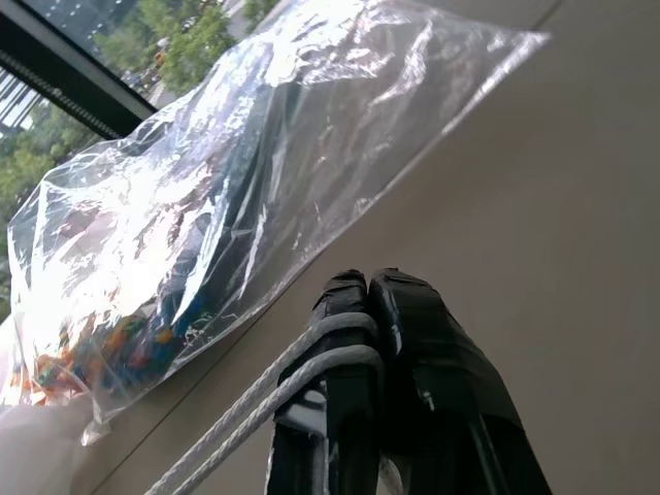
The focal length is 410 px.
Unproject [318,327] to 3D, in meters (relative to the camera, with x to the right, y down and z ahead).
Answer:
(-0.001, 0.013, 0.068)

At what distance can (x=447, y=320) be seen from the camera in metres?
0.069

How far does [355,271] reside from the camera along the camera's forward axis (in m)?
0.095

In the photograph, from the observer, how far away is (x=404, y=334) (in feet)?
0.212

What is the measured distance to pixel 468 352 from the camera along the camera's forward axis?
64 millimetres

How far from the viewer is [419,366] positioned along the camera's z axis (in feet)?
0.198

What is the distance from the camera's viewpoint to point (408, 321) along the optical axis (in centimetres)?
6.7

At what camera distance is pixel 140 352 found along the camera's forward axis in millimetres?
186

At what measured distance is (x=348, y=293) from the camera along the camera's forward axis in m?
0.080

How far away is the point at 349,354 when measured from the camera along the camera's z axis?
0.201 ft
